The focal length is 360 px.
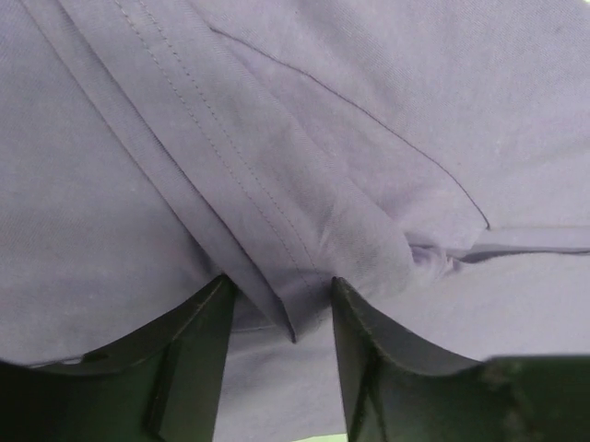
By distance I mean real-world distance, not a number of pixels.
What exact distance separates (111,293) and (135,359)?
0.245 ft

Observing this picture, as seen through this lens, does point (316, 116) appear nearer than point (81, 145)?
No

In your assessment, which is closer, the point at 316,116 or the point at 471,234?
the point at 316,116

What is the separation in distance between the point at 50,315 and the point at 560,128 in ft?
0.830

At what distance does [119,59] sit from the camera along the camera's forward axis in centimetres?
11.3

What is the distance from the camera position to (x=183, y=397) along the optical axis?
3.26 inches

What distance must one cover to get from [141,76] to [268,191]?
5.6cm

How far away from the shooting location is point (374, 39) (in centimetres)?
14.5

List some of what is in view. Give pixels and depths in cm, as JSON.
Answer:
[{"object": "double-stitched hem", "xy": [231, 184], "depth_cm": 12.8}]

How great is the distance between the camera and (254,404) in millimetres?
178

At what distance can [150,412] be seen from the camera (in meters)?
0.064

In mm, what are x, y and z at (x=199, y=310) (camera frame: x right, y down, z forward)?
(-29, 25, 102)

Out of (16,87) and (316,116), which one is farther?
(316,116)

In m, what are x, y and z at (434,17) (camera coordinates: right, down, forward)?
(0.056, -0.087, 0.150)

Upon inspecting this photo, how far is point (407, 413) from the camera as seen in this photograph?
0.176 ft

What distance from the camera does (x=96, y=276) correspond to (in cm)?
12.9

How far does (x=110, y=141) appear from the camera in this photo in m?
0.119

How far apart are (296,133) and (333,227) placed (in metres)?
0.038
